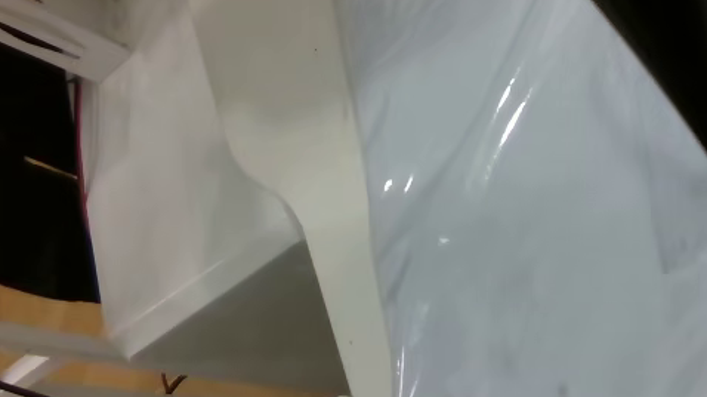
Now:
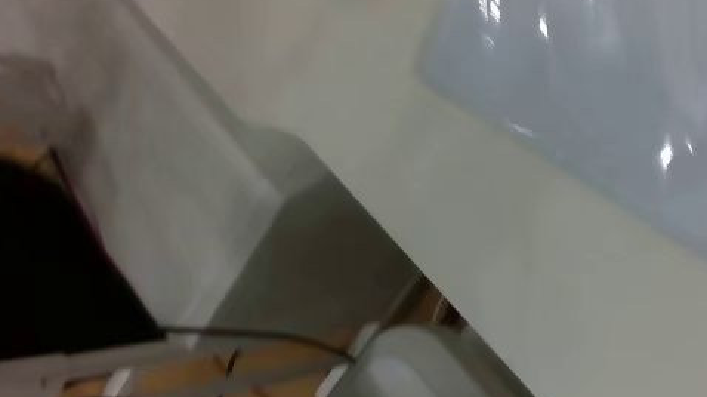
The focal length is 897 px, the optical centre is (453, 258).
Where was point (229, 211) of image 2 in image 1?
[229, 223]
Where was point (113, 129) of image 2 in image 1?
[147, 78]
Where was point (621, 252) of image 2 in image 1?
out of view
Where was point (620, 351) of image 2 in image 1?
out of view
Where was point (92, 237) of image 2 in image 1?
[77, 187]
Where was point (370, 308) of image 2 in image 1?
hidden
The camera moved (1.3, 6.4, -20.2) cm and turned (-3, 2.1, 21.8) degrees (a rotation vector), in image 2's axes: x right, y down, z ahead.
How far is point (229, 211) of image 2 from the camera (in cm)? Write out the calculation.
In image 1: (229, 223)
Lens distortion: small
With the camera's turn undone = (229, 223) rotated by (3, -2.1, -21.8) degrees = (188, 269)
Parallax in y = 269 - 211 = 58 px
Pixels from centre = 269 - 258 = 11 px
Depth = (focal length · move down - pixels from centre · move ahead) / parallax = (897 · 6.4 - 11 · (-20.2)) / 58 = (5740.8 - (-222.2)) / 58 = 5963 / 58 = 102.8 cm
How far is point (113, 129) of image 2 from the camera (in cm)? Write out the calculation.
In image 1: (147, 78)
Lens distortion: small
With the camera's turn undone = (147, 78) rotated by (3, -2.1, -21.8) degrees = (53, 163)
Parallax in x = 53 - 113 = -60 px
Pixels from centre = 53 - 453 = -400 px
Depth = (focal length · move right - pixels from centre · move ahead) / parallax = (897 · 1.3 - (-400) · (-20.2)) / (-60) = (1166.1 - 8080) / (-60) = -6913.9 / (-60) = 115.2 cm
